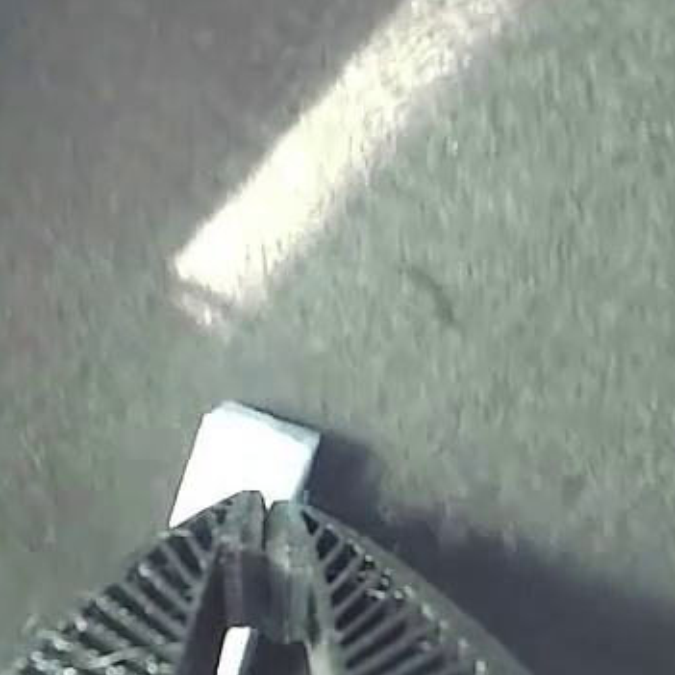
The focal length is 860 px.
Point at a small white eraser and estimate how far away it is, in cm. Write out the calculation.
Location: (250, 460)
Edges: (189, 459), (297, 495)
Size in the image = √((297 - 189)² + (495 - 459)²) = 114 px
Physical size ≈ 2.0 cm
Depth = focal length · physical size / size in the image = 860 · 2.0 / 114 = 15.1 cm
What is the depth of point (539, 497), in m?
0.137
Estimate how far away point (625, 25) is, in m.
0.130
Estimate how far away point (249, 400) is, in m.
0.148
